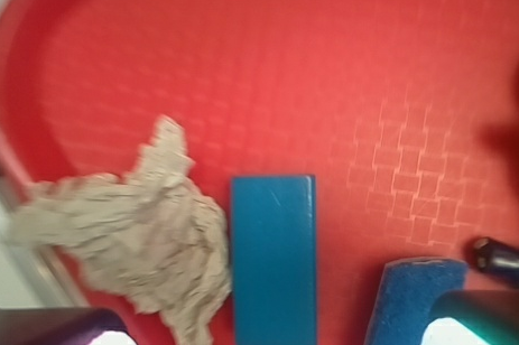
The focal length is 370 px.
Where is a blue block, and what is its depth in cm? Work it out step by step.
Location: (271, 207)
Edges: (232, 263), (315, 262)
Apparent size = √((315 − 232)² + (263 − 262)²) = 83 px
Actual size ≈ 2.9 cm
Distance from the camera = focal length × actual size / apparent size = 370 × 2.9 / 83 = 12.9 cm
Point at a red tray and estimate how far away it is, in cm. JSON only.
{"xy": [361, 56], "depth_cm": 14.1}
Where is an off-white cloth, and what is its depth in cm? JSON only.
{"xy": [147, 236], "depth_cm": 11.6}
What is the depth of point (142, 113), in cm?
14.9
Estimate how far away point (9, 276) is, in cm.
15.3
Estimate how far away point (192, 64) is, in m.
0.147
